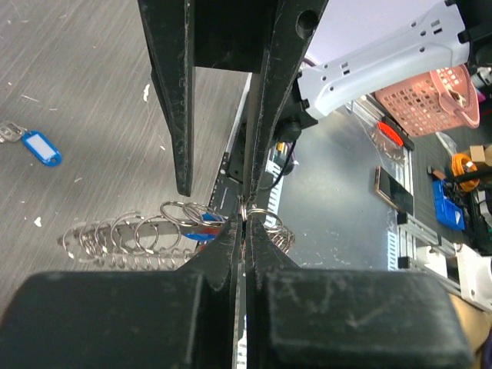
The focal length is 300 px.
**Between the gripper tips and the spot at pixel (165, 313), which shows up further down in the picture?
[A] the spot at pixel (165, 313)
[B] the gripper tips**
A

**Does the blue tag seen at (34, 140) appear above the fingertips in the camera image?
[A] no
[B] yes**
B

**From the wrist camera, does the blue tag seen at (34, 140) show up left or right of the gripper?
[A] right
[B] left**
B

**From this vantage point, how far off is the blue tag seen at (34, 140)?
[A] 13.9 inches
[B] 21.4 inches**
A

